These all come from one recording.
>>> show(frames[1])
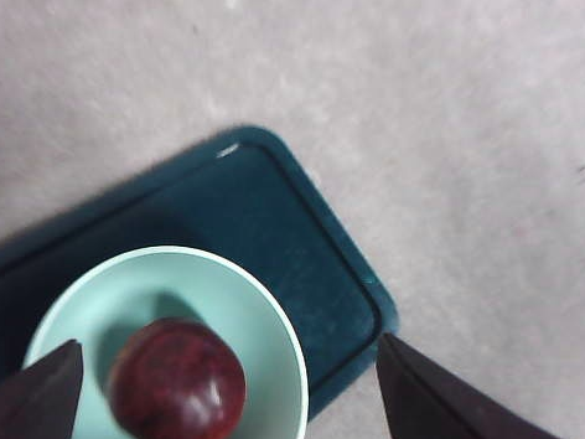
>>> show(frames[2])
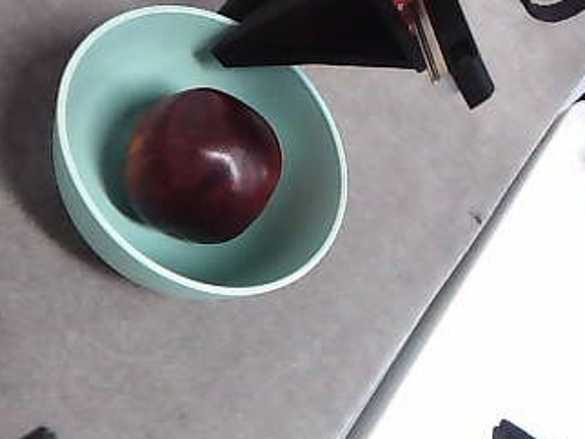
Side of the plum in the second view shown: left.
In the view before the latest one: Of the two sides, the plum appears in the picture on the left.
